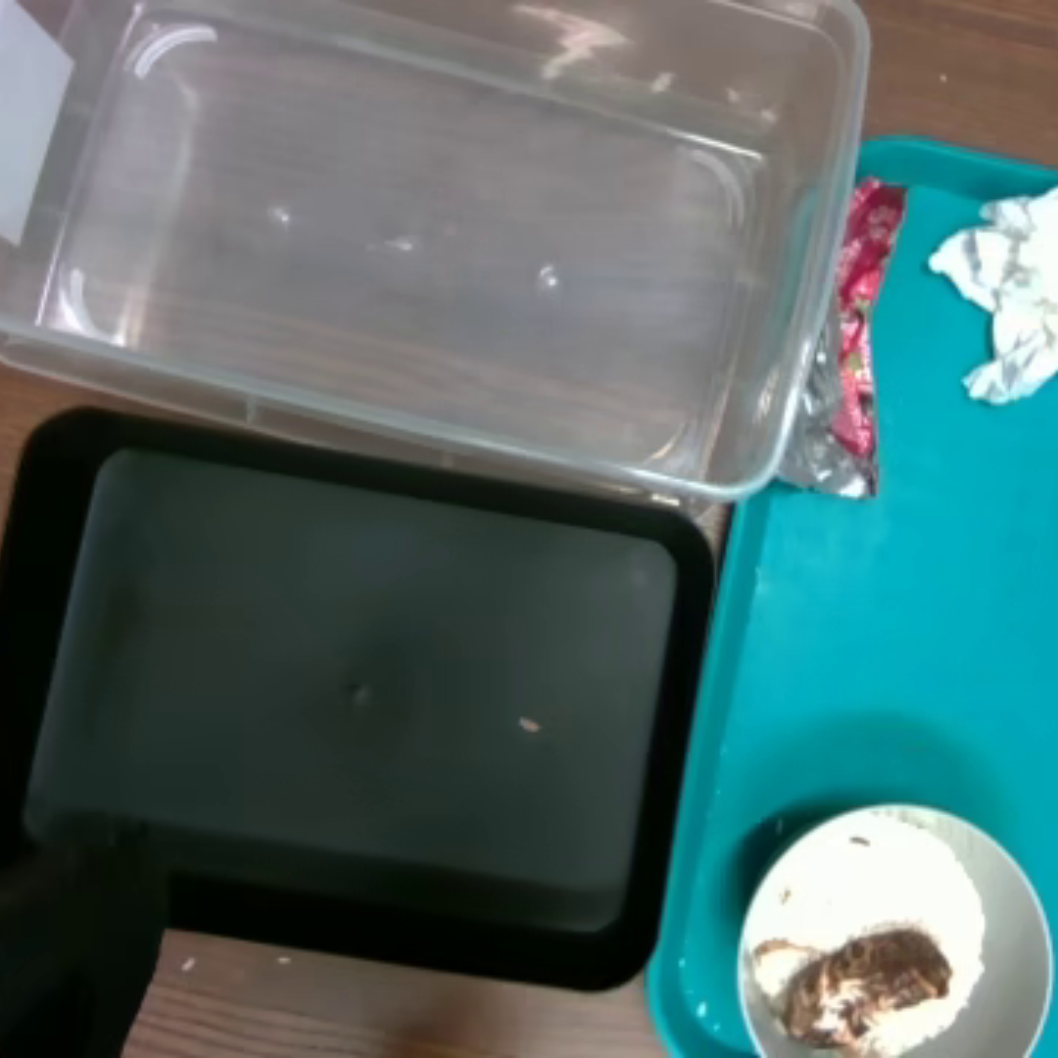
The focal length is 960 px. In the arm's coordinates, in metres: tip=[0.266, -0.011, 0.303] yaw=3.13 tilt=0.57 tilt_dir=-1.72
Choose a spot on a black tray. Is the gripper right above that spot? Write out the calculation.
Black tray: at (336, 662)
Where the gripper would land: (558, 689)
Error right in the picture: about -0.092 m
Error up in the picture: about 0.010 m
Picture right, in the arm's axes = (cos(yaw), sin(yaw)) = (cos(3.13), sin(3.13)) = (-1.000, 0.012)
Picture up, in the arm's axes = (-sin(yaw), cos(yaw)) = (-0.012, -1.000)
Move = error right * picture right + error up * picture up = -0.092 * (-1.000, 0.012) + 0.010 * (-0.012, -1.000) = (0.092, -0.011) m
Target = tip + move = (0.266, -0.011) + (0.092, -0.011) = (0.358, -0.022) m
Length of the move = sqrt(0.092^2 + (-0.011)^2) = 0.093 m
Lined up (within 0.02 m)? 0.093 >= 0.02, so no
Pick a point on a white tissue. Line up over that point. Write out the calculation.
White tissue: at (1041, 268)
Where the gripper would land: (558, 689)
Error right in the picture: about 0.201 m
Error up in the picture: about 0.177 m
Picture right, in the arm's axes = (cos(yaw), sin(yaw)) = (cos(3.13), sin(3.13)) = (-1.000, 0.012)
Picture up, in the arm's axes = (-sin(yaw), cos(yaw)) = (-0.012, -1.000)
Move = error right * picture right + error up * picture up = 0.201 * (-1.000, 0.012) + 0.177 * (-0.012, -1.000) = (-0.203, -0.175) m
Target = tip + move = (0.266, -0.011) + (-0.203, -0.175) = (0.063, -0.186) m
Length of the move = sqrt((-0.203)^2 + (-0.175)^2) = 0.268 m
Lined up to begin with (within 0.02 m)? 0.268 >= 0.02, so no
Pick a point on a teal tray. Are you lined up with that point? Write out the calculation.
Teal tray: at (1021, 636)
Where the gripper would land: (558, 689)
Error right in the picture: about 0.202 m
Error up in the picture: about 0.023 m
Picture right, in the arm's axes = (cos(yaw), sin(yaw)) = (cos(3.13), sin(3.13)) = (-1.000, 0.012)
Picture up, in the arm's axes = (-sin(yaw), cos(yaw)) = (-0.012, -1.000)
Move = error right * picture right + error up * picture up = 0.202 * (-1.000, 0.012) + 0.023 * (-0.012, -1.000) = (-0.202, -0.021) m
Target = tip + move = (0.266, -0.011) + (-0.202, -0.021) = (0.064, -0.032) m
Length of the move = sqrt((-0.202)^2 + (-0.021)^2) = 0.203 m
Lined up (within 0.02 m)? 0.203 >= 0.02, so no
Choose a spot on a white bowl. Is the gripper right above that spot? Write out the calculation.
White bowl: at (1015, 941)
Where the gripper would land: (558, 689)
Error right in the picture: about 0.182 m
Error up in the picture: about -0.099 m
Picture right, in the arm's axes = (cos(yaw), sin(yaw)) = (cos(3.13), sin(3.13)) = (-1.000, 0.012)
Picture up, in the arm's axes = (-sin(yaw), cos(yaw)) = (-0.012, -1.000)
Move = error right * picture right + error up * picture up = 0.182 * (-1.000, 0.012) + (-0.099) * (-0.012, -1.000) = (-0.181, 0.101) m
Target = tip + move = (0.266, -0.011) + (-0.181, 0.101) = (0.085, 0.090) m
Length of the move = sqrt((-0.181)^2 + 0.101^2) = 0.207 m
Lined up (within 0.02 m)? 0.207 >= 0.02, so no
